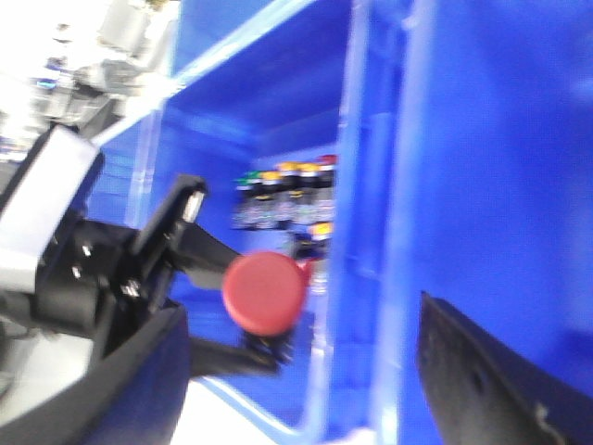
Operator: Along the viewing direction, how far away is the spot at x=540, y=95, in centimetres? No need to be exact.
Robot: approximately 28 cm
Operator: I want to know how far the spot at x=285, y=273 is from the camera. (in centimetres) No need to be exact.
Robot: approximately 20 cm
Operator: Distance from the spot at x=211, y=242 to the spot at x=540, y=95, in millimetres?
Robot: approximately 215 mm
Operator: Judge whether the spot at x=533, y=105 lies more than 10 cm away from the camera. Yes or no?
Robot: yes
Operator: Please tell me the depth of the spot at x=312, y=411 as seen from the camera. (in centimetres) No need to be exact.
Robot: approximately 26 cm
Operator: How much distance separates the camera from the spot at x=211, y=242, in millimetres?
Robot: approximately 254 mm
